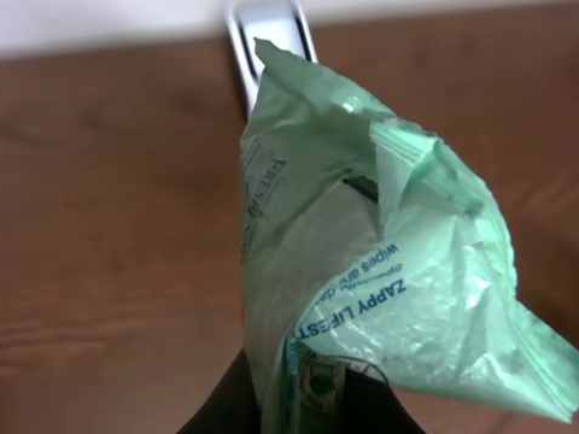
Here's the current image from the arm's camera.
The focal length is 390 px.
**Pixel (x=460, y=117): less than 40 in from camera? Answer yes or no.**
yes

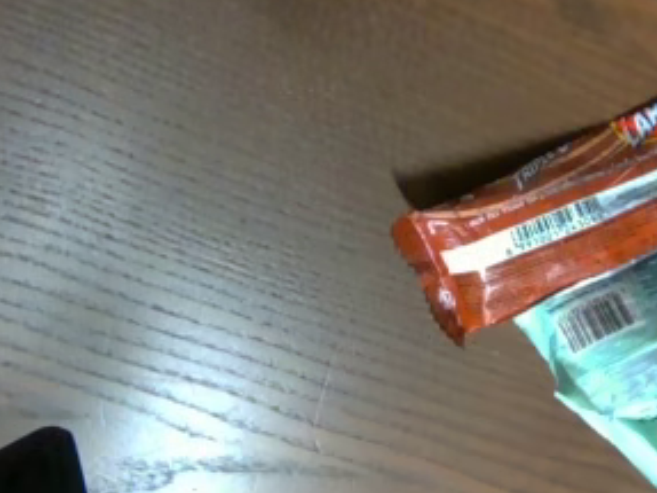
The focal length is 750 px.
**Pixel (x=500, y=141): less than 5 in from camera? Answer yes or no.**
no

